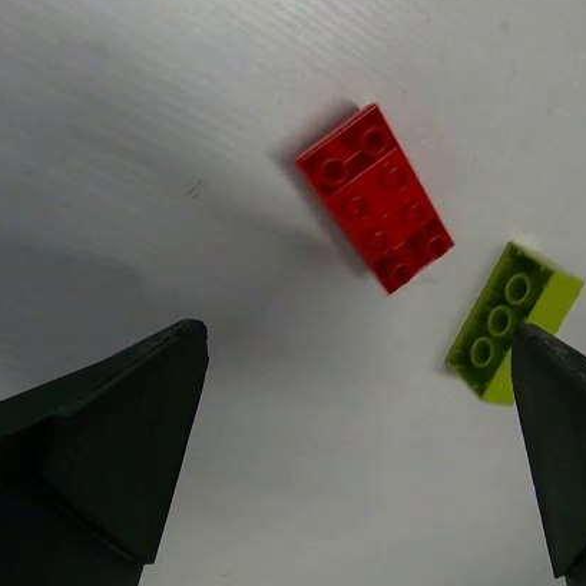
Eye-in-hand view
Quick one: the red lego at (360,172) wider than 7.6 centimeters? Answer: no
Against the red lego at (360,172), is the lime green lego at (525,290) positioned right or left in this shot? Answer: right
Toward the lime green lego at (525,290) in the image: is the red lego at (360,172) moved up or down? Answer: down
